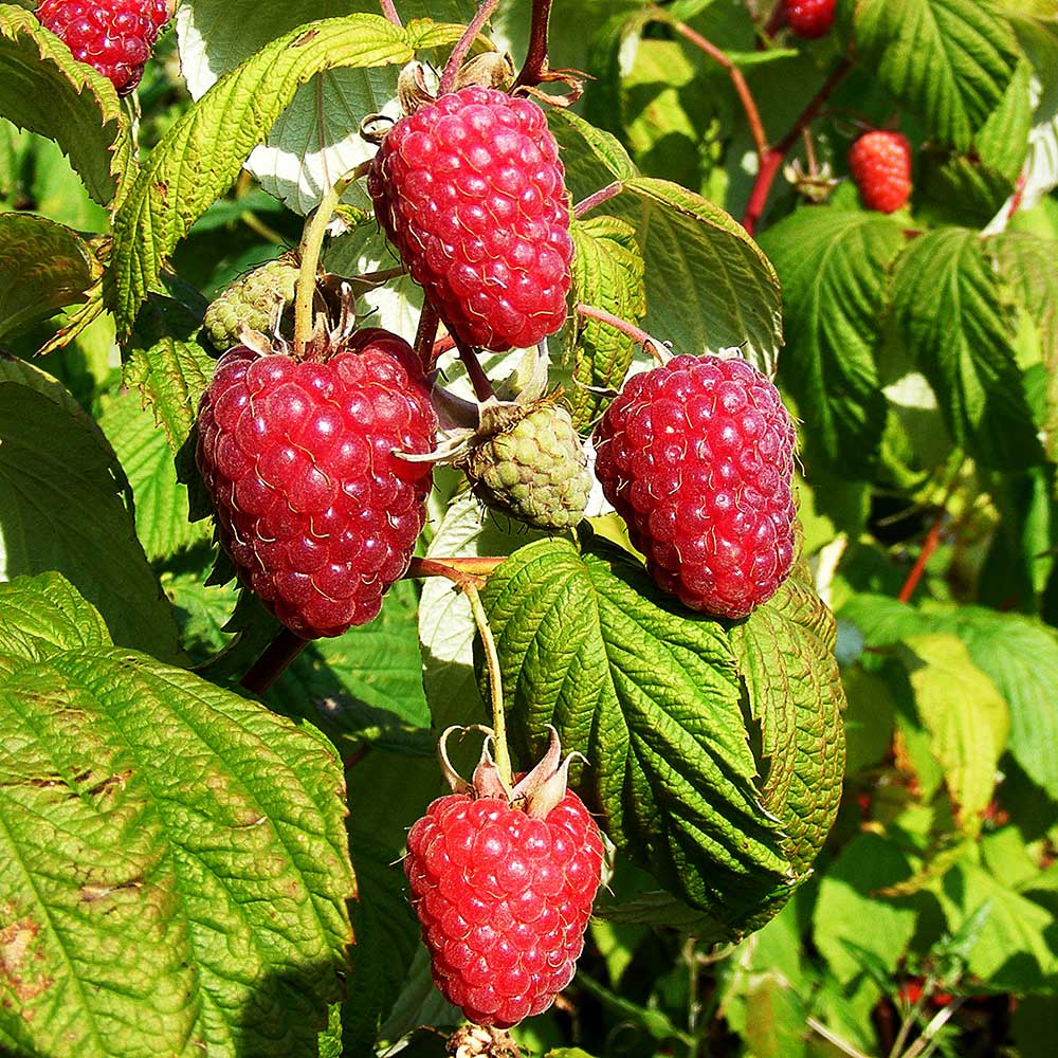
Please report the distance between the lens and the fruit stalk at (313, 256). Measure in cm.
15.2 centimeters
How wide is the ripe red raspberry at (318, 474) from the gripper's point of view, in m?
0.018 meters
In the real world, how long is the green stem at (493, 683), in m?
0.017 meters
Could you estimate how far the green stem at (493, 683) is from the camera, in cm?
16.3 centimeters
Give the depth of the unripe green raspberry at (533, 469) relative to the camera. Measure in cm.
15.6 centimeters
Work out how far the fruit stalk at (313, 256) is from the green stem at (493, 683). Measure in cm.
3.9 centimeters
